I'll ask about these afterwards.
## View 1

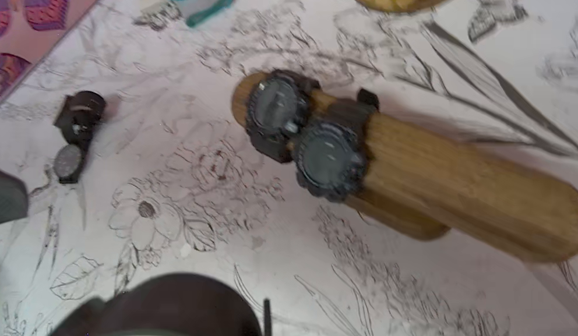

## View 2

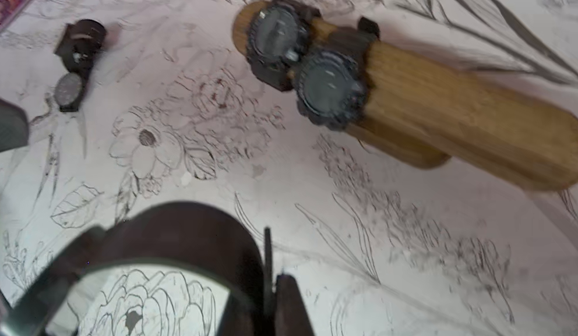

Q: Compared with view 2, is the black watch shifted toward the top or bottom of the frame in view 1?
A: bottom
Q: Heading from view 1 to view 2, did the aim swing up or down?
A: down
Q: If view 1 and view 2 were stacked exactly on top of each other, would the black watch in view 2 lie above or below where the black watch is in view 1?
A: above
